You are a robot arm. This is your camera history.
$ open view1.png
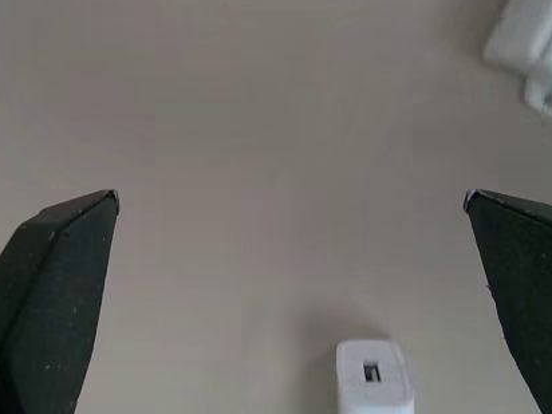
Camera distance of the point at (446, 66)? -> 164 millimetres.
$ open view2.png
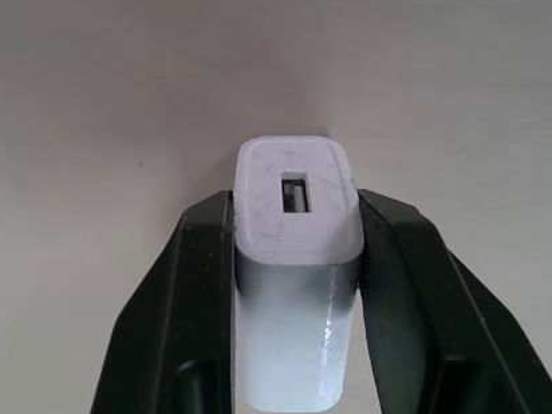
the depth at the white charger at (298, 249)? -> 88 millimetres.
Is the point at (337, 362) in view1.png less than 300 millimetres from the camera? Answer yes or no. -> Yes.
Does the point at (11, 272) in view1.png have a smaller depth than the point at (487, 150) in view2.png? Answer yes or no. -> Yes.
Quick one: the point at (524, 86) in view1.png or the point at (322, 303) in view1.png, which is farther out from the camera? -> The point at (322, 303) in view1.png.
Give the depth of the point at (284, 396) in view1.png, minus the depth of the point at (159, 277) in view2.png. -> 133 millimetres.
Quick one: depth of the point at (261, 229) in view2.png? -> 90 millimetres.
